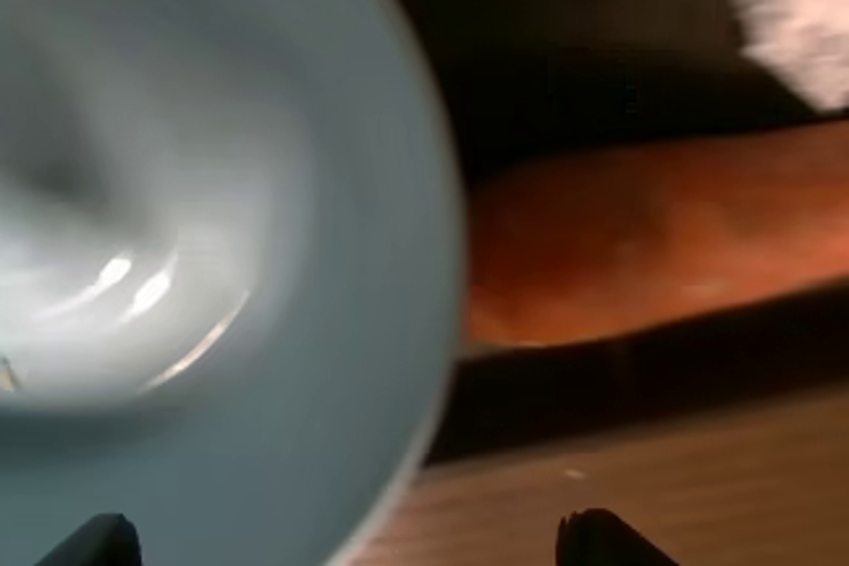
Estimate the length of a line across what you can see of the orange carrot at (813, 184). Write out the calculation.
Physical size ≈ 2.3 cm
Endpoints: (804, 130), (829, 277)
Size in pixels = √((829 − 804)² + (277 − 130)²) = 149 px
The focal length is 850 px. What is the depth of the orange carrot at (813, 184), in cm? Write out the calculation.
Depth = focal length × physical size / size in pixels = 850 × 2.3 / 149 = 13.1 cm
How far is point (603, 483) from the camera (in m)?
0.174
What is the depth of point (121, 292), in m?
0.133
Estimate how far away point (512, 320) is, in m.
0.123
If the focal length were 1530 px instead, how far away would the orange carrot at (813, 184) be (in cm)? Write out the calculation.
Depth = focal length × physical size / size in pixels = 1530 × 2.3 / 149 = 23.6 cm
